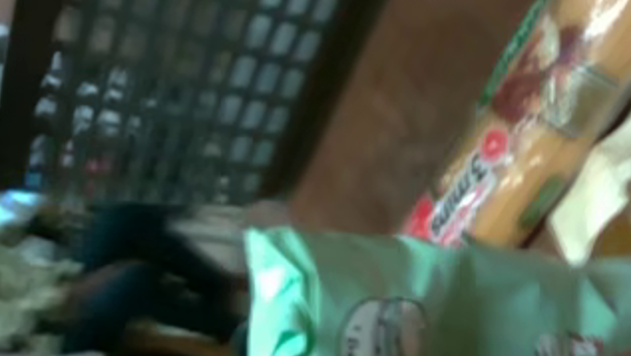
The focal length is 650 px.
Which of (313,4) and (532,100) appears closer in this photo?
(532,100)

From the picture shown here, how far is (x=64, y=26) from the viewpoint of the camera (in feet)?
1.587

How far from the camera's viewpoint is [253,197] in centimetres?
64.1

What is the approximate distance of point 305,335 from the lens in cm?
7.5

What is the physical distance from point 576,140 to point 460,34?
0.544 ft

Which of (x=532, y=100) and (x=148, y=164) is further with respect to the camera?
(x=148, y=164)

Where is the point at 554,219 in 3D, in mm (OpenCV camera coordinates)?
(124, 22, 329)

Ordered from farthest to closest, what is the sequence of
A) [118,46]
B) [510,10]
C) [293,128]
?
[293,128] > [118,46] > [510,10]

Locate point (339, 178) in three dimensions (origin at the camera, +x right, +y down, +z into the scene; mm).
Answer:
(22, 1, 568)

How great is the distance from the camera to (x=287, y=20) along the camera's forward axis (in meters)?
0.536

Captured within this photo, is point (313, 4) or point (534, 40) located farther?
point (313, 4)

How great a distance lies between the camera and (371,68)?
1.836 ft

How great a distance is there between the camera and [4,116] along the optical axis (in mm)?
507

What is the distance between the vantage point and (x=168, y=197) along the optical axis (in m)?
0.605

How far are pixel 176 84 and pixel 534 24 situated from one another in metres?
0.309

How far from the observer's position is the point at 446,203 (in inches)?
13.82

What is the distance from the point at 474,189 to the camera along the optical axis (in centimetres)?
33.6

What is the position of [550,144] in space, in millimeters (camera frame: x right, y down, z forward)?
(114, -16, 311)

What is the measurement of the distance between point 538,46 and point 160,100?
1.076 feet

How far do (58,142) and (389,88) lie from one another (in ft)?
0.887

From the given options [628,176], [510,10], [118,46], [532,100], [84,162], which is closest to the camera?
[628,176]

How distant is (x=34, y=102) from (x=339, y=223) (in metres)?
0.257

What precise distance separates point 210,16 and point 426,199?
24.5 cm
